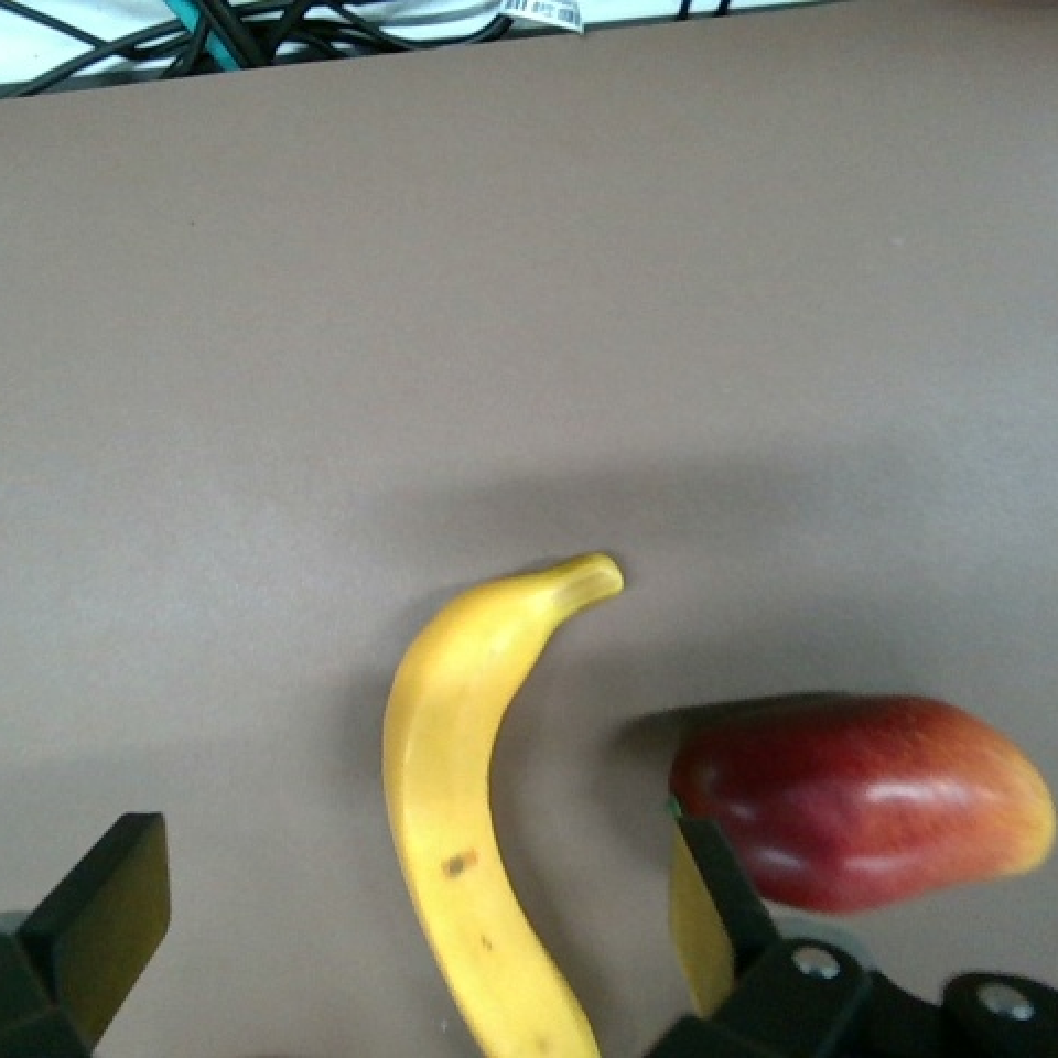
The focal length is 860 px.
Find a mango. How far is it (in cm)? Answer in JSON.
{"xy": [865, 796], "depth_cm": 25.3}
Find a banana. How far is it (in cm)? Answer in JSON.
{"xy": [477, 829], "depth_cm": 27.2}
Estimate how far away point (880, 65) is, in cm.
31.2
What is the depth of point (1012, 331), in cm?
31.0
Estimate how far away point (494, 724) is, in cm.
27.7
